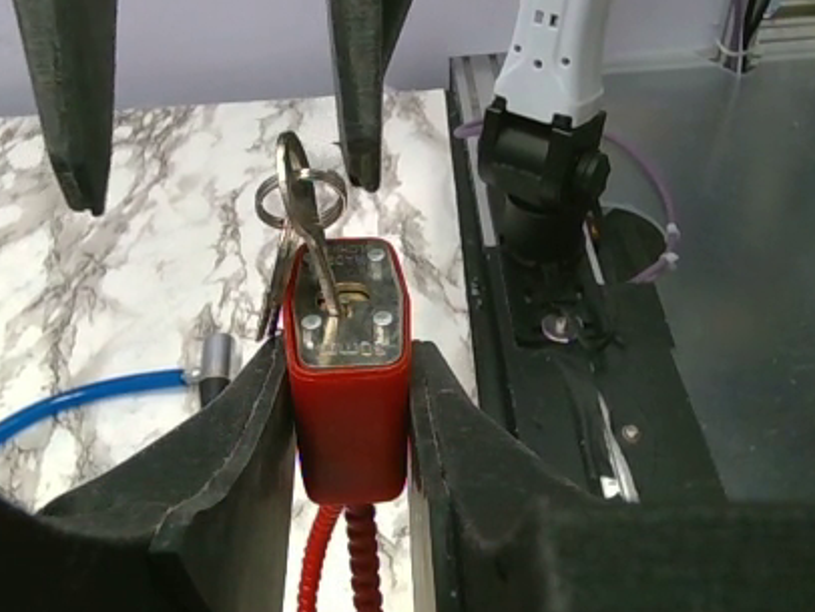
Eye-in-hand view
- Looking at the picture, what's the actual width of the red padlock located at (350, 358)? Give it in inches. Tell me briefly.
- In reality, the red padlock located at (350, 358) is 0.7 inches wide.
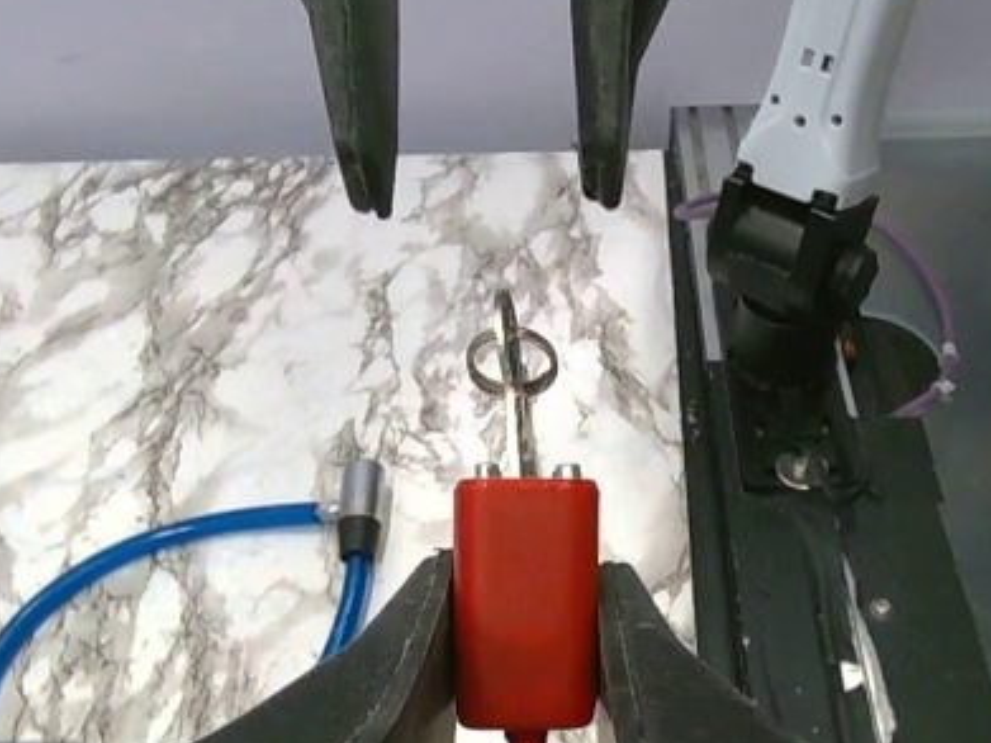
- Looking at the picture, what's the actual width of the small red lock block located at (525, 528)? Give it in inches. Tell me briefly.
- In reality, the small red lock block located at (525, 528) is 0.7 inches wide.
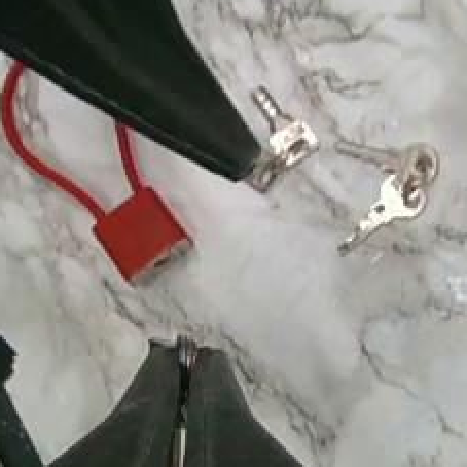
- Looking at the picture, what's the actual width of the small red block located at (140, 231)? Give it in inches. Tell me briefly.
- In reality, the small red block located at (140, 231) is 1.3 inches wide.
